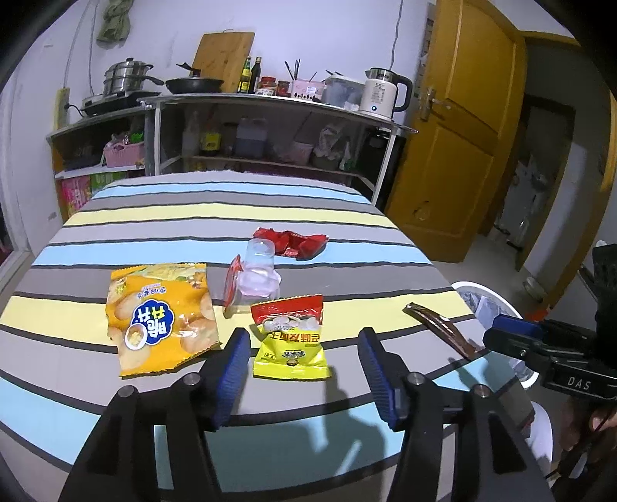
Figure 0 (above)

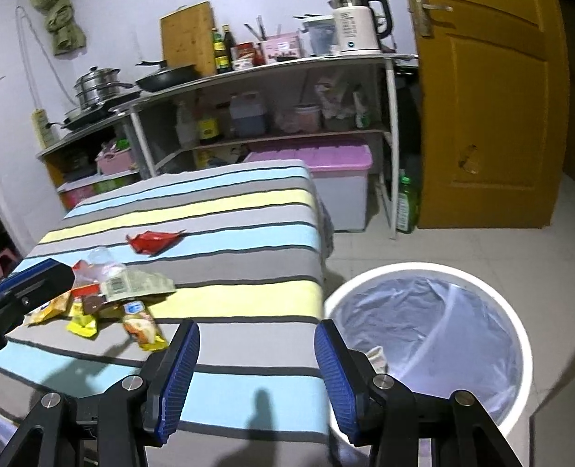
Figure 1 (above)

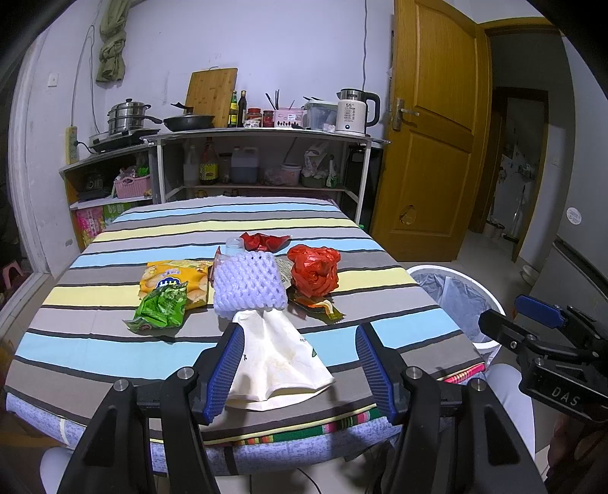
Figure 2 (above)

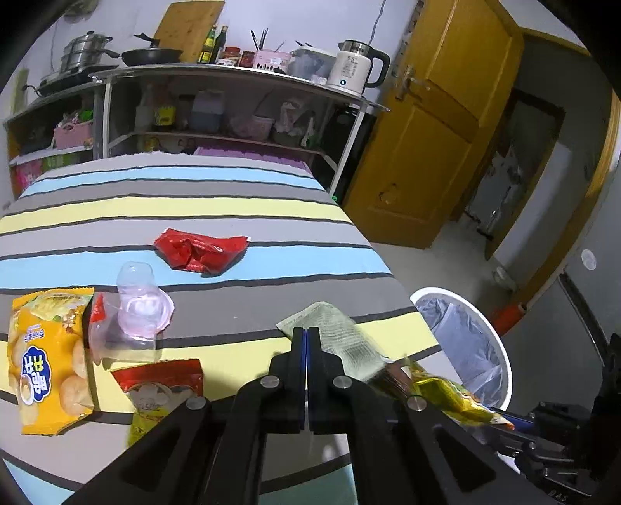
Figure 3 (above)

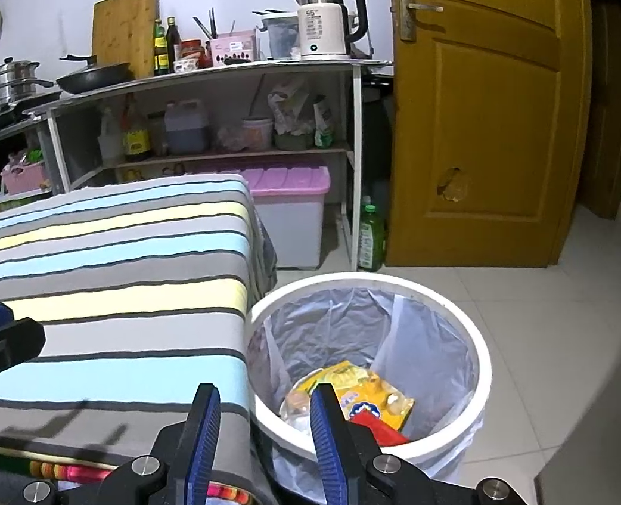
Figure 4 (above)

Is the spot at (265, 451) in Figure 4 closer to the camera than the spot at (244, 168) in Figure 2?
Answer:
yes
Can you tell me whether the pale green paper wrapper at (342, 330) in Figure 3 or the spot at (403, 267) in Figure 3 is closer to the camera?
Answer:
the pale green paper wrapper at (342, 330) in Figure 3
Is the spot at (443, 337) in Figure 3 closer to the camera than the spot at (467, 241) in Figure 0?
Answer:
yes
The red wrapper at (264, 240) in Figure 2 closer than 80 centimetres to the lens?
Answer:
yes
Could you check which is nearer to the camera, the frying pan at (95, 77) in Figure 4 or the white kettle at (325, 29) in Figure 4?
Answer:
the white kettle
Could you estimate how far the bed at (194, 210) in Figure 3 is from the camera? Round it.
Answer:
25 centimetres
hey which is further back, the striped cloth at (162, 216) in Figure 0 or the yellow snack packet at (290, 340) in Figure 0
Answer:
the striped cloth
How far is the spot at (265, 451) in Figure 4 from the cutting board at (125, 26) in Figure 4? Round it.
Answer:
158 centimetres
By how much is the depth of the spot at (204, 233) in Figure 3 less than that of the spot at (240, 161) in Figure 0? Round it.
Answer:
87 centimetres
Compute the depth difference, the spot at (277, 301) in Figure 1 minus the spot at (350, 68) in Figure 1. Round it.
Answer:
-82 centimetres
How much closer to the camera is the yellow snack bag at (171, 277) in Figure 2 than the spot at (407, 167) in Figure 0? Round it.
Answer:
75 centimetres
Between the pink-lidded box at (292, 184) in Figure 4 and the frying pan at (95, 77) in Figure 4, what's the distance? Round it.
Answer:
81 centimetres
